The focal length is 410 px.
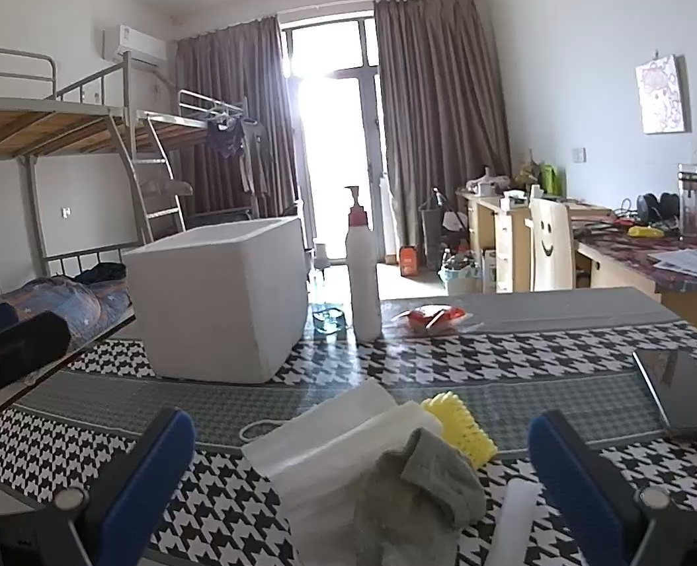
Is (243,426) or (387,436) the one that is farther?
(243,426)

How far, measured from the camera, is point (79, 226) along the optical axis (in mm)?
2630

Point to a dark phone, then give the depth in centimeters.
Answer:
(684, 395), 27.0 centimeters

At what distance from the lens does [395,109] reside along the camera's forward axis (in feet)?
11.96

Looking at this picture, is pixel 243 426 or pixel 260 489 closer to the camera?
pixel 260 489

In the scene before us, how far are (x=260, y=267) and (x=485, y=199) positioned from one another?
7.863ft

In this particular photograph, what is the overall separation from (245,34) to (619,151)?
3.71 meters

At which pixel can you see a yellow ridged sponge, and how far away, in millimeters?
(459,424), 286 millimeters

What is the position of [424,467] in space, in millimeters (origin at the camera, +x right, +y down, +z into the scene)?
(43, 106, 214)

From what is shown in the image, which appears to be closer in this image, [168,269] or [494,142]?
[168,269]

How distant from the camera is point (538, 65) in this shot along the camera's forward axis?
7.820 feet

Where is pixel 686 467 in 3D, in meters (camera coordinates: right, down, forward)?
(0.259, 0.140, 0.204)

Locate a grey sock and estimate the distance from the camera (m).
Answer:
(412, 527), 0.209 m

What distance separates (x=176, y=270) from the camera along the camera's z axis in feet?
1.35

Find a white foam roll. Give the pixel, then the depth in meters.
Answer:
[505, 547], 0.185 meters

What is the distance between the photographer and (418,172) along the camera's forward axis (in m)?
3.78

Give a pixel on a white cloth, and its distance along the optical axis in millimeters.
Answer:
(333, 461), 223 millimeters

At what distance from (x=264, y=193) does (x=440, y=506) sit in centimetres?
397.2

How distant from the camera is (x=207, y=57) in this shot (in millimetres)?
3704

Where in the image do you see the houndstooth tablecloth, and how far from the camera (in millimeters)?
(525,362), 417 millimeters

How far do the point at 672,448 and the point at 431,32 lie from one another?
13.580 feet

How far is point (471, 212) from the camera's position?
9.566ft

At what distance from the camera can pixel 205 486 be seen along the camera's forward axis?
0.901ft
